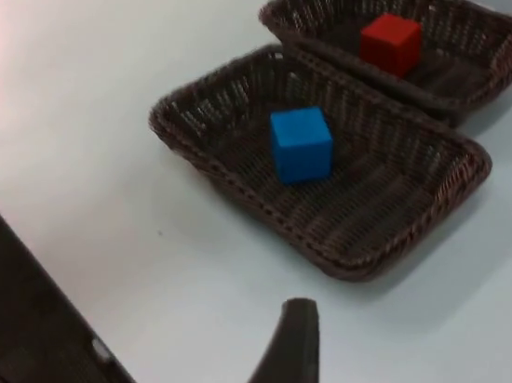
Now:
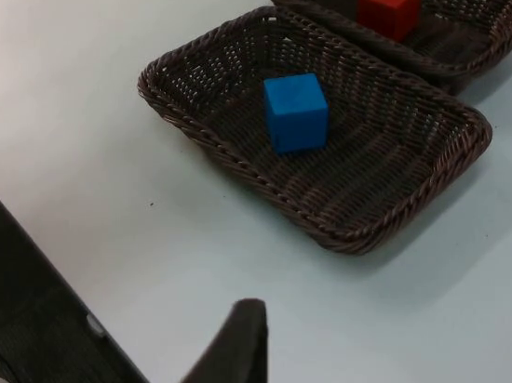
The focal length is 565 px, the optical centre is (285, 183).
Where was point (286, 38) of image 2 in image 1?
[291, 73]
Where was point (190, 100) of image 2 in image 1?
[198, 133]
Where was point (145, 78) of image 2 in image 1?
[155, 112]
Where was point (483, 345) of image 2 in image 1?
[486, 373]
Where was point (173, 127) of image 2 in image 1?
[182, 160]
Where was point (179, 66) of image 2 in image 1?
[188, 100]
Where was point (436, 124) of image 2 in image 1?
[437, 155]
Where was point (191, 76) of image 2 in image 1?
[199, 110]
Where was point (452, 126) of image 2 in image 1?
[453, 157]
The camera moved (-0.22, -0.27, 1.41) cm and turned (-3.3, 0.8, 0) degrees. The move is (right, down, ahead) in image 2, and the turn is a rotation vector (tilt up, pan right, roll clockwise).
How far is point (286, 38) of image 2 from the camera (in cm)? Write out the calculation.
Same point in image 1: (291, 73)
Lens distortion: small
Without the rotation = (291, 73) rotated by (3.3, -0.8, 0) degrees = (283, 39)
Disparity in x = 283 − 286 = -3 px, too small to triangulate
Depth ≈ 60.5 cm
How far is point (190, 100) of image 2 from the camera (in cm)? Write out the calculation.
Same point in image 1: (198, 133)
Lens distortion: small
Without the rotation = (198, 133) rotated by (3.3, -0.8, 0) degrees = (189, 100)
Disparity in x = 189 − 190 = -1 px, too small to triangulate
Depth ≈ 57.2 cm
